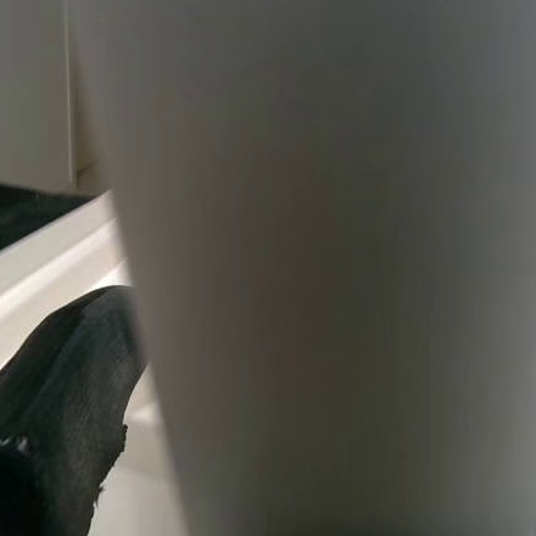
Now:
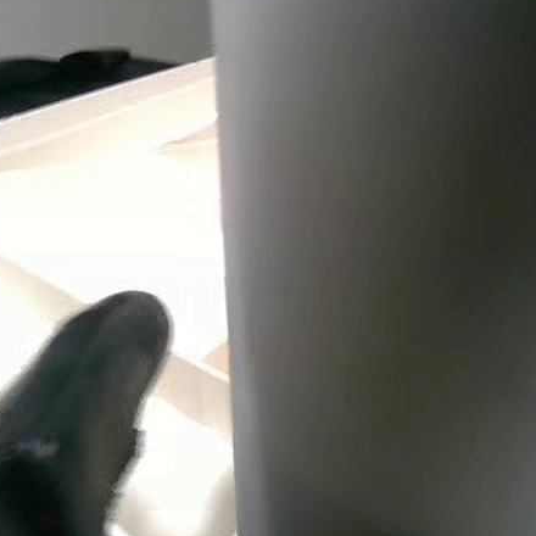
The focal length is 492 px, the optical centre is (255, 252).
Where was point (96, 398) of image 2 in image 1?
on the gripper
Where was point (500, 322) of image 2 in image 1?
out of view
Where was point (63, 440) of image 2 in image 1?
on the gripper
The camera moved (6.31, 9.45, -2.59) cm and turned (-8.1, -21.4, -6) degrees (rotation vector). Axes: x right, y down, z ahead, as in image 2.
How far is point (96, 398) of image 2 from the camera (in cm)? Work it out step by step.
Same point in image 1: it moves with the camera, so can't triangulate
Depth by eye ≈ 6.9 cm
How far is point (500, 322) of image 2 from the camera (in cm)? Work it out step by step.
Same point in image 1: out of view, so can't triangulate
Depth by eye ≈ 7.8 cm
